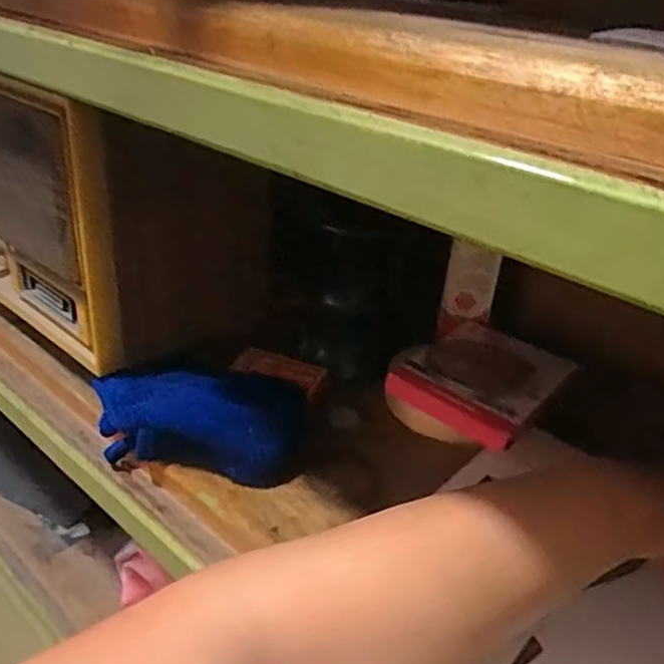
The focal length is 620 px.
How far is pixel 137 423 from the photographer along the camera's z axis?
0.402 metres

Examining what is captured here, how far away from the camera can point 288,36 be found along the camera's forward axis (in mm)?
226

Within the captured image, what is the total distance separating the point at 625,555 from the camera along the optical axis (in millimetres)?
293

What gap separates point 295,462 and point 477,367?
16.2 cm

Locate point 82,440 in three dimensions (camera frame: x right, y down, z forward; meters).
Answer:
(-0.184, 0.080, 0.457)

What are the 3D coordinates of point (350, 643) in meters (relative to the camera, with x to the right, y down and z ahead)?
(0.007, 0.112, 0.222)

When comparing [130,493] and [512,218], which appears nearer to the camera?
[512,218]

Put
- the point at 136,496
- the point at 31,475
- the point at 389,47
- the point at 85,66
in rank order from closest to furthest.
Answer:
the point at 389,47, the point at 85,66, the point at 136,496, the point at 31,475

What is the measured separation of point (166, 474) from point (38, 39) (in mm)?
269

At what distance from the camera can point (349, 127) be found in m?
0.189

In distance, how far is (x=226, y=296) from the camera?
513mm

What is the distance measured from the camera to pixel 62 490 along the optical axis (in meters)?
0.809

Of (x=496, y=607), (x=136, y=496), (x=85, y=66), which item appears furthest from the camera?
(x=136, y=496)

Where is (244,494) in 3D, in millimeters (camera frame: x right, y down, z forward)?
(-57, 106, 402)

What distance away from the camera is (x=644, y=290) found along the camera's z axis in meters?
0.146

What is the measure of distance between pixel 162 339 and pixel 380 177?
1.287 feet

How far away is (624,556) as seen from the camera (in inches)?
11.51

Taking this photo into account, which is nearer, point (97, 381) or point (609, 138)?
point (609, 138)

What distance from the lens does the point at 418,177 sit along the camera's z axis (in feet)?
0.577

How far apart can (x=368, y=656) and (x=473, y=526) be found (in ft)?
0.218

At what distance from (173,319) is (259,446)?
175mm

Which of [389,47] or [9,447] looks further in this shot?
[9,447]
